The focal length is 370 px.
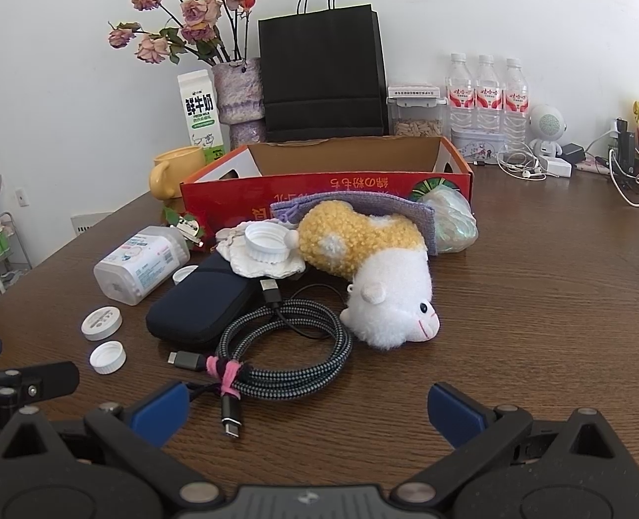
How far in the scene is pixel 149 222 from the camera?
0.527m

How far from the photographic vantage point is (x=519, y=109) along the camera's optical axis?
65.0 cm

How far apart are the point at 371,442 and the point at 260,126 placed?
75.5cm

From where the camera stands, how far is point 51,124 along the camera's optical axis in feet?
3.479

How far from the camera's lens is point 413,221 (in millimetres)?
288

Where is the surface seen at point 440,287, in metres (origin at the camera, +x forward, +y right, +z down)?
(0.298, 0.102, 0.022)

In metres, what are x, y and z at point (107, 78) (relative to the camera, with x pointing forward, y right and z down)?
(0.925, -0.656, -0.593)

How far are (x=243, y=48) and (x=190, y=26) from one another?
0.185 meters

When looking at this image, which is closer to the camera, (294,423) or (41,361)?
(294,423)

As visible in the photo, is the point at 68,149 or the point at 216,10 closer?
the point at 216,10

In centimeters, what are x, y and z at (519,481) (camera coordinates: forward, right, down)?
(5.0, 3.6, 3.8)

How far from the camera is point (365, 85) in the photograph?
2.210 feet

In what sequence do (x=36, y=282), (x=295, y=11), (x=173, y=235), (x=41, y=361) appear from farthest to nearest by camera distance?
(x=295, y=11) → (x=36, y=282) → (x=173, y=235) → (x=41, y=361)

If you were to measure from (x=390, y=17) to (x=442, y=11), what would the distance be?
117 mm

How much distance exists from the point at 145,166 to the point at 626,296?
3.906ft

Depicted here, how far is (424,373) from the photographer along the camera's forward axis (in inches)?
8.54

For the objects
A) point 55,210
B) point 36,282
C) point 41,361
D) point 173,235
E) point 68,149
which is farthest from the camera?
point 55,210

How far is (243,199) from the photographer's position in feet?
1.321

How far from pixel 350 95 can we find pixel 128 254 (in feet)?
1.808

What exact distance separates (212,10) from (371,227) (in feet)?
2.063

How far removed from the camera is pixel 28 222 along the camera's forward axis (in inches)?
53.30

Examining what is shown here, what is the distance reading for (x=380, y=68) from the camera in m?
0.664

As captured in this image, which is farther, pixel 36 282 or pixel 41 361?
pixel 36 282
